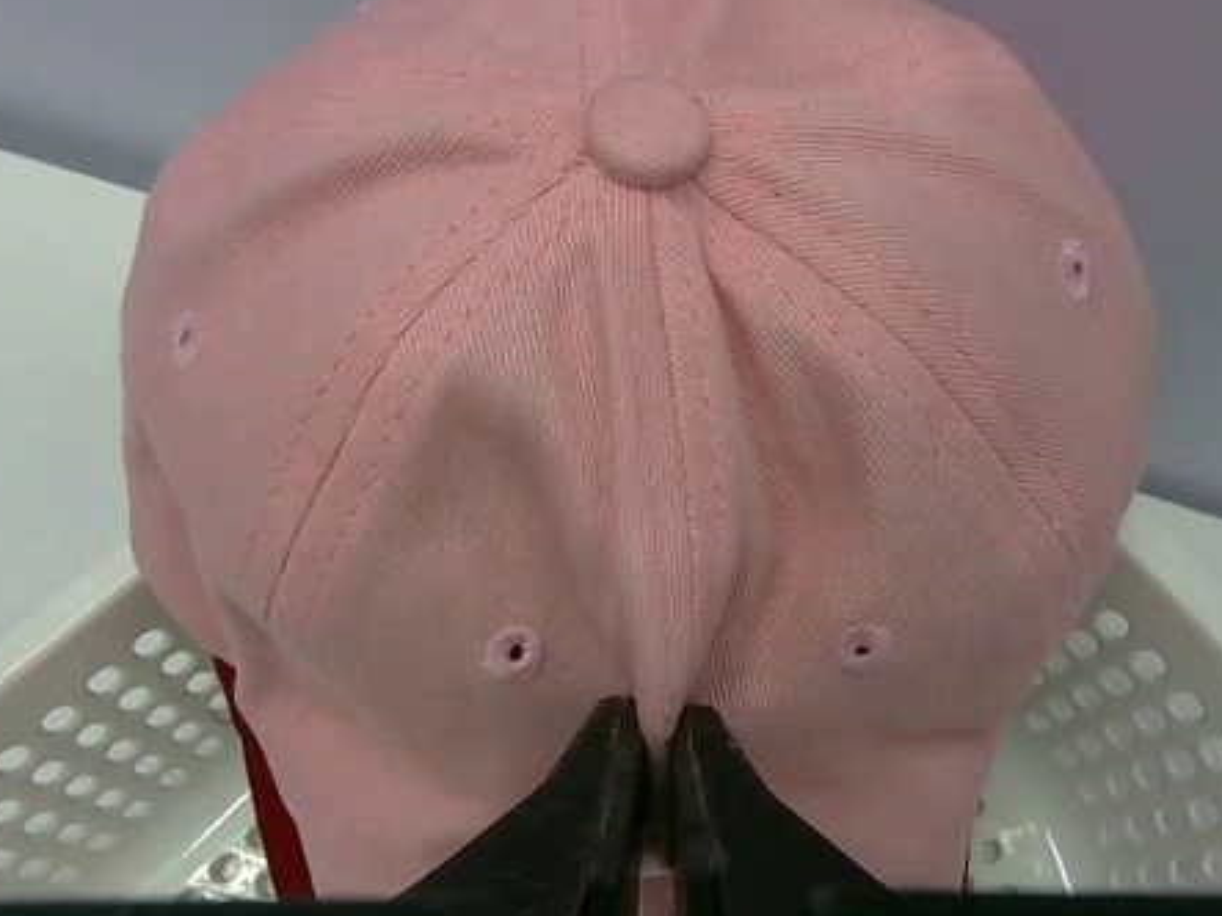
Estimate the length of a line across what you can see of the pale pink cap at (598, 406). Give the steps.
Physical span ≈ 14.4 cm
Edges: (131, 416), (1149, 396)
Span in pixels = √((1149 - 131)² + (416 - 396)²) = 1018 px
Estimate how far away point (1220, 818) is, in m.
0.238
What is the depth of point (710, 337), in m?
0.130
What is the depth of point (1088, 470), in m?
0.146
